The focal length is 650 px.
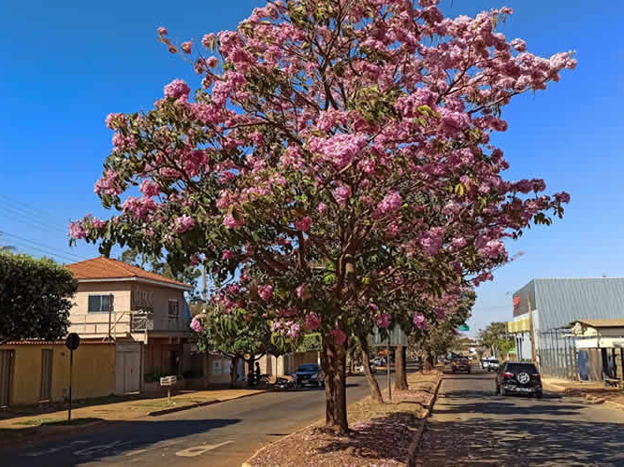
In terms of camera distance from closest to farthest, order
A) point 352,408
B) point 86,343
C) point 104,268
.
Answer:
point 352,408
point 86,343
point 104,268

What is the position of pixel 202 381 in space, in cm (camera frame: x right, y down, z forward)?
(-695, 940, 4113)

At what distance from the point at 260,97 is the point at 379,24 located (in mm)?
2373

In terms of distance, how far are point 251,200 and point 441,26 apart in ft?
14.6

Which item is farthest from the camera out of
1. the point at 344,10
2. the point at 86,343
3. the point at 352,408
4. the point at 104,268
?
the point at 104,268

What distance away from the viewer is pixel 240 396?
3386 cm

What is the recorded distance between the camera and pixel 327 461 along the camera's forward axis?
10562 millimetres

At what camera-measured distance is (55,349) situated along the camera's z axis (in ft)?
93.1

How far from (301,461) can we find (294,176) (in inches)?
189

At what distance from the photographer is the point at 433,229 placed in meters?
10.3

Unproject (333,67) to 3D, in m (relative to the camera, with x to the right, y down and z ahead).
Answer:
(0.32, -2.54, 10.06)

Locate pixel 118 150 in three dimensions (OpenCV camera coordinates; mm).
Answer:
(-2921, -1250, 9705)

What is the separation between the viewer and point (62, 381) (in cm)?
2835

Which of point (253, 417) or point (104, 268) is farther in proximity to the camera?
point (104, 268)

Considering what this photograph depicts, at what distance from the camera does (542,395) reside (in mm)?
32483

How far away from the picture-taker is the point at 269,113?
11.6 m

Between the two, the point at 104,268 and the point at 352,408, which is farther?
the point at 104,268

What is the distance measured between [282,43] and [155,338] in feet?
96.4

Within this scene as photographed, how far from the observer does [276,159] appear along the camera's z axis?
11608 millimetres

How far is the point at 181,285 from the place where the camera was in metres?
40.4

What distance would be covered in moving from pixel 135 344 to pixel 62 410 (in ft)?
33.6

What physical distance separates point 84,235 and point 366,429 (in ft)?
26.3

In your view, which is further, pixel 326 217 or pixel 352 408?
pixel 352 408
